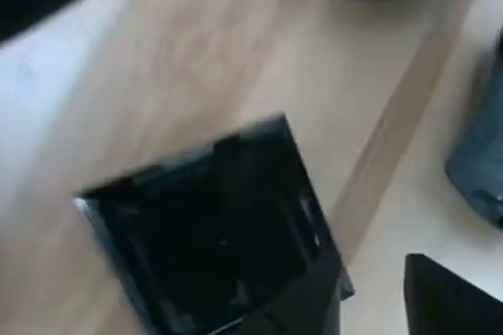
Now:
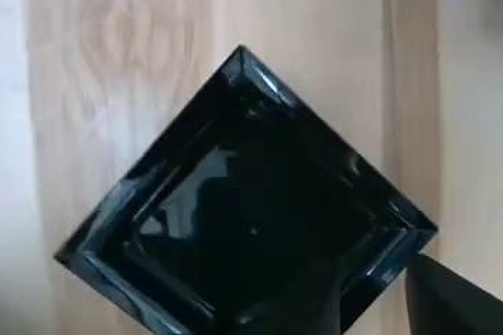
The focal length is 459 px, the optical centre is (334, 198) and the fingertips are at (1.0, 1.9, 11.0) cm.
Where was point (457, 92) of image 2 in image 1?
[384, 222]
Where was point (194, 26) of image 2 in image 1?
[244, 75]
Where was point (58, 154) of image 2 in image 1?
[82, 106]
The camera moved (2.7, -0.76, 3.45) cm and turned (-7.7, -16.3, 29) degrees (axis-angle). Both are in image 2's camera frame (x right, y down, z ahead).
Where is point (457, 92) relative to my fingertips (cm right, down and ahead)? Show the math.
Match in image 1: (384, 222)
Lens distortion: small
Corrected for the turn = (384, 222) rotated by (7.7, 16.3, -29) degrees = (509, 98)
Disparity in x = 509 - 457 = 52 px
Pixels from centre = 509 - 334 = 175 px
Depth = (focal length * move right - pixels from centre * move ahead) / disparity = (459 * 2.7 - 175 * 3.45) / 52 = (1239.3 - 603.75) / 52 = 635.55 / 52 = 12.2 cm
Right of the camera = (x - centre x) * depth / focal length = (457 - 334) * 12.2 / 459 = 3.3 cm
Down from the camera = (y - centre y) * depth / focal length = (92 - 198) * 12.2 / 459 = -2.8 cm
Offset = (right, down, depth) - fingertips = (3.3, -2.8, 12.2) - (1.0, 1.9, 11.0) = (2.3, -4.7, 1.2) cm
If I closed now, would that point be between the fingertips? no
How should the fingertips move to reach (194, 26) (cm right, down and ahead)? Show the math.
Match in image 1: (244, 75)
Lens distortion: small
Corrected for the turn = (244, 75) rotated by (7.7, 16.3, -29) degrees = (306, 42)
Disparity in x = 306 - 194 = 112 px
Pixels from centre = 306 - 334 = -28 px
Depth = (focal length * move right - pixels from centre * move ahead) / disparity = (459 * 2.7 - (-28) * 3.45) / 112 = (1239.3 - (-96.6)) / 112 = 1335.9 / 112 = 11.9 cm
Right of the camera = (x - centre x) * depth / focal length = (194 - 334) * 11.9 / 459 = -3.6 cm
Down from the camera = (y - centre y) * depth / focal length = (26 - 198) * 11.9 / 459 = -4.5 cm
Offset = (right, down, depth) - fingertips = (-3.6, -4.5, 11.9) - (1.0, 1.9, 11.0) = (-4.6, -6.4, 0.9) cm
If I closed now, would that point be between the fingertips? no
